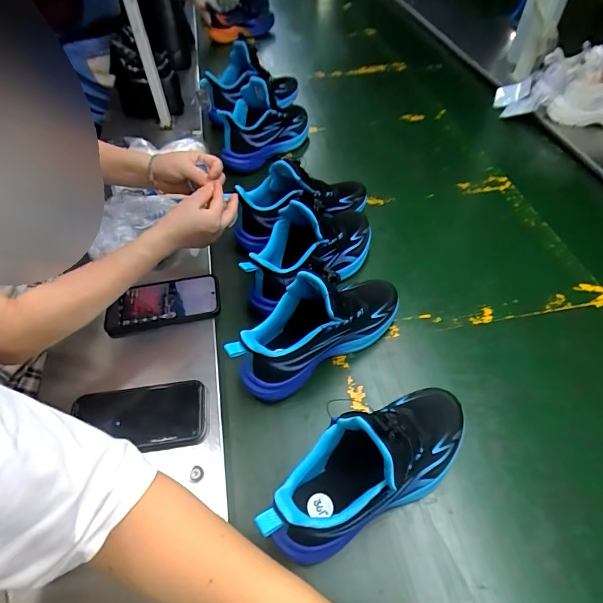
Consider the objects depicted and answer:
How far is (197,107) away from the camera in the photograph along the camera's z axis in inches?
37.77

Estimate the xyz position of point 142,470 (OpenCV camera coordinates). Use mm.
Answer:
(-112, 119, 274)

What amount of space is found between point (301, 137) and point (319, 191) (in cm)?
33.4

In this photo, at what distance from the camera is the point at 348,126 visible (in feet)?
3.210

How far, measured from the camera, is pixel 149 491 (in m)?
0.264

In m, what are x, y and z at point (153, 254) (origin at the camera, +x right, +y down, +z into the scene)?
(-0.191, -0.060, 0.502)

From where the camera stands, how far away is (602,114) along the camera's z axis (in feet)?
2.939

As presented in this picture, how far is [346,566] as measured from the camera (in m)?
0.420

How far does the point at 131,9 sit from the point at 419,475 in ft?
3.577

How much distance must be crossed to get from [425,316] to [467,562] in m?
0.319

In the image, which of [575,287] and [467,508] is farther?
[575,287]

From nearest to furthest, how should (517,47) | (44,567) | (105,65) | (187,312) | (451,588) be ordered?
1. (44,567)
2. (451,588)
3. (187,312)
4. (517,47)
5. (105,65)

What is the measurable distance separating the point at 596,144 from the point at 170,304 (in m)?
1.066

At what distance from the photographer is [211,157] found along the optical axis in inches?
22.88

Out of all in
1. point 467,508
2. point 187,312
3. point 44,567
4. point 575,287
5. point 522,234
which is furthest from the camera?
point 522,234

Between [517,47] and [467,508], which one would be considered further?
[517,47]

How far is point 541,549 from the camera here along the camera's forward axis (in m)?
0.412

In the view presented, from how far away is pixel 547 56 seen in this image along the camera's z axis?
1.015 meters

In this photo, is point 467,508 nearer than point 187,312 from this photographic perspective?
Yes

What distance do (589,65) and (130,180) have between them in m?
1.070

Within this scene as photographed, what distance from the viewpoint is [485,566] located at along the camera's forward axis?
40.4 centimetres

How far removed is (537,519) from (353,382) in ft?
0.827

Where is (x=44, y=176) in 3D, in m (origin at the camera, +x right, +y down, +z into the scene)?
(-0.485, -0.235, 0.732)
